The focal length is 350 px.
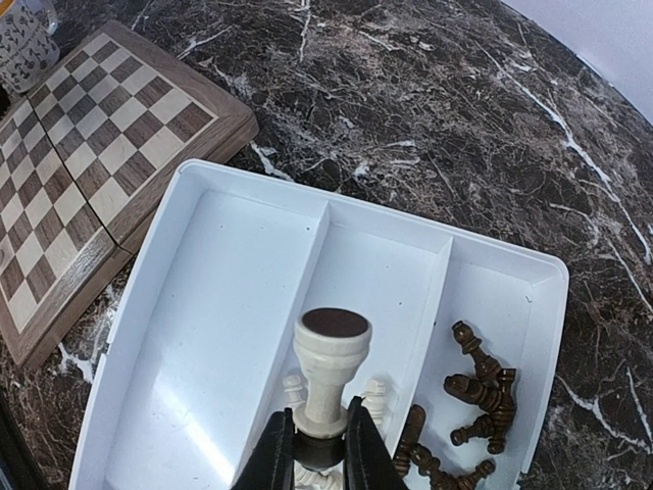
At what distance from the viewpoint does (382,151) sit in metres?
0.262

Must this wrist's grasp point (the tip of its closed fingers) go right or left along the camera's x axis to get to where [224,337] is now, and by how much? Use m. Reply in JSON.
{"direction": "left", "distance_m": 0.062}

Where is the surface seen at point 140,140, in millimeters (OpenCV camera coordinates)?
(-144, -85, 251)

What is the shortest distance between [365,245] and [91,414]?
8.49 inches

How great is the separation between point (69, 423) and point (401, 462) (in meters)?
0.251

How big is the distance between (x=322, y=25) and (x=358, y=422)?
0.361 metres

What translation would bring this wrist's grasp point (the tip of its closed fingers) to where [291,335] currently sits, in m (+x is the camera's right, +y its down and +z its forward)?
(-0.017, 0.006, 0.126)

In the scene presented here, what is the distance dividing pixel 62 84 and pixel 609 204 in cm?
56.8

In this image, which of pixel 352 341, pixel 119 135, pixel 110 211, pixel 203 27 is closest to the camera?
pixel 352 341

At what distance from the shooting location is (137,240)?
0.778 feet

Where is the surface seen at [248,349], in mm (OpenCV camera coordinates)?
(-45, 68, 219)

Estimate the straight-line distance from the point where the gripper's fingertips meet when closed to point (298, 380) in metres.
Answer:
0.116

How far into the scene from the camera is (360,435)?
0.243 ft

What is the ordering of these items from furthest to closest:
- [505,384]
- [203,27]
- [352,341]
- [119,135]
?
[203,27]
[119,135]
[505,384]
[352,341]

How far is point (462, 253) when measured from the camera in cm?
21.6

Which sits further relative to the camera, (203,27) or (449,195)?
(203,27)

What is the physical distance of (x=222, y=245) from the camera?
242 millimetres

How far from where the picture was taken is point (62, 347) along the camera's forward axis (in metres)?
0.227

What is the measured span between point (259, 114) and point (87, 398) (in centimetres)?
27.2

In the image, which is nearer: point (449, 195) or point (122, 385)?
point (122, 385)

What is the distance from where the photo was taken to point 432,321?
0.627 ft

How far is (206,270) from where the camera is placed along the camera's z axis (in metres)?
0.237

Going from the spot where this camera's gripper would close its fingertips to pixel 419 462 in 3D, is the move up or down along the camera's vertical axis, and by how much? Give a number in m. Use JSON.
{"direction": "down", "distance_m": 0.076}

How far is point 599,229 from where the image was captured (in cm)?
23.2

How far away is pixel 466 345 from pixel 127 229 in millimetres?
244

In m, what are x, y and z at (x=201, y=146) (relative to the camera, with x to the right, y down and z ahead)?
(-0.086, -0.074, 0.244)

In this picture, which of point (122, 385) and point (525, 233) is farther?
point (525, 233)
